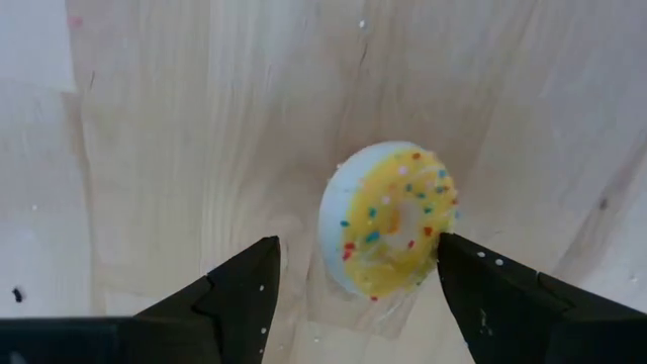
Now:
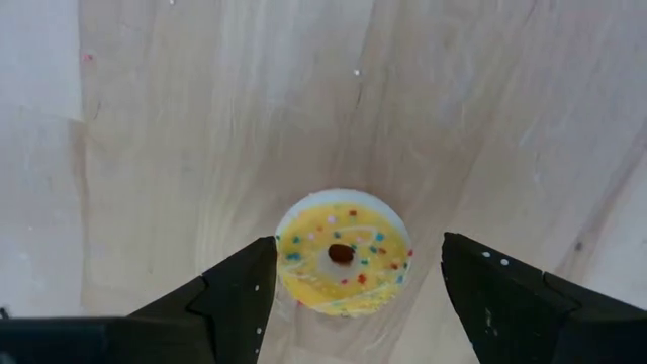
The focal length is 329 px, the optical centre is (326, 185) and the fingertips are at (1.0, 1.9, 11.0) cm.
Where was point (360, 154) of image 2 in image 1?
[367, 114]
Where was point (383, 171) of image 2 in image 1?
[392, 131]
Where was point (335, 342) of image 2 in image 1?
[347, 312]
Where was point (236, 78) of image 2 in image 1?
[232, 40]
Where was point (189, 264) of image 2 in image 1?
[195, 246]
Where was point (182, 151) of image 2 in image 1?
[181, 123]
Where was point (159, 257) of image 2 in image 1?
[165, 238]
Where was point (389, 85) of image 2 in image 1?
[396, 37]
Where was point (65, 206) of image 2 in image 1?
[66, 185]
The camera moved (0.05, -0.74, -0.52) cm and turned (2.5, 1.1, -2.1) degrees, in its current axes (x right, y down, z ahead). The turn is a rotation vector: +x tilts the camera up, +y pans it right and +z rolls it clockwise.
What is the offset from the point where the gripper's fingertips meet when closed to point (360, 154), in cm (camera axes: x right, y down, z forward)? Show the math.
Match in image 1: (367, 114)
Lens distortion: small
Without the rotation = (367, 114) rotated by (-2.5, -1.1, 2.1) degrees = (363, 130)
Parallax in y = 130 - 154 = -24 px
Pixels from centre = 130 - 185 = -55 px
Depth = (focal length * move down - pixels from centre * move ahead) / parallax = (329 * (-0.74) - (-55) * (-0.52)) / (-24) = (-243.46 - 28.6) / (-24) = -272.06 / (-24) = 11.3 cm
Right of the camera = (x - centre x) * depth / focal length = (360 - 326) * 11.3 / 329 = 1.2 cm
Down from the camera = (y - centre y) * depth / focal length = (154 - 185) * 11.3 / 329 = -1.1 cm
Offset = (right, down, depth) - fingertips = (1.2, -1.1, 11.3) - (1.0, 1.9, 11.0) = (0.2, -3.0, 0.3) cm
Would closing now pinch that exact spot? no
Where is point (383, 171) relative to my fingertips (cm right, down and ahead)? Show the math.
Match in image 1: (392, 131)
Lens distortion: small
Without the rotation = (392, 131) rotated by (-2.5, -1.1, 2.1) degrees = (387, 148)
Parallax in y = 148 - 171 = -23 px
Pixels from centre = 148 - 185 = -37 px
Depth = (focal length * move down - pixels from centre * move ahead) / parallax = (329 * (-0.74) - (-37) * (-0.52)) / (-23) = (-243.46 - 19.24) / (-23) = -262.7 / (-23) = 11.4 cm
Right of the camera = (x - centre x) * depth / focal length = (383 - 326) * 11.4 / 329 = 2.0 cm
Down from the camera = (y - centre y) * depth / focal length = (171 - 185) * 11.4 / 329 = -0.5 cm
Offset = (right, down, depth) - fingertips = (2.0, -0.5, 11.4) - (1.0, 1.9, 11.0) = (1.0, -2.4, 0.4) cm
Would closing now pinch that exact spot? no
